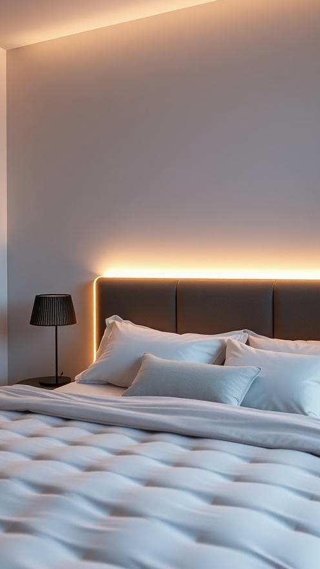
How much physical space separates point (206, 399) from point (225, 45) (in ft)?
6.84

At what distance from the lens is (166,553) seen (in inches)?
51.0

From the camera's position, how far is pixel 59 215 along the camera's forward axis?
390cm

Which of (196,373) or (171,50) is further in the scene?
(171,50)

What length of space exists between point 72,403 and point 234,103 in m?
1.96

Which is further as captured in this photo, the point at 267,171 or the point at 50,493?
the point at 267,171

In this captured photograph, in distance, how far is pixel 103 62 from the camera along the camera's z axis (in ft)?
12.1

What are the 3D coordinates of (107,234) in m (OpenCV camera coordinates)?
(-0.35, -0.33, 3.73)

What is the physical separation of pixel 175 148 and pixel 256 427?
1.97 meters

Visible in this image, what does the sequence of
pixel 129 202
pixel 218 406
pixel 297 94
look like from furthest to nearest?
pixel 129 202 → pixel 297 94 → pixel 218 406

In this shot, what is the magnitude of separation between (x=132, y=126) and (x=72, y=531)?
8.97ft

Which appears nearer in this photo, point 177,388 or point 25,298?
point 177,388

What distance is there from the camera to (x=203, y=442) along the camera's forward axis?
2.03m

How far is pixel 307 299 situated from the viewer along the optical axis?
2.93 metres

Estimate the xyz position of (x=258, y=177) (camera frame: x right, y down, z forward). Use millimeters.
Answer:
(565, -611, 3203)

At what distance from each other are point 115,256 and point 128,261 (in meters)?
0.10

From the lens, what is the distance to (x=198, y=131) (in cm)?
337

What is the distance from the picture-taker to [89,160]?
12.4ft

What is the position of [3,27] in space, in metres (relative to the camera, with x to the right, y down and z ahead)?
(-1.03, -1.69, 3.68)

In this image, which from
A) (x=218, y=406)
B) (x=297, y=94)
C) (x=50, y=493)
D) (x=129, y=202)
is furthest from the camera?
(x=129, y=202)

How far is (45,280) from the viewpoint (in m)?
3.98

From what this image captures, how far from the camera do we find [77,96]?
380 centimetres

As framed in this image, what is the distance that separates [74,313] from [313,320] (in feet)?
5.01
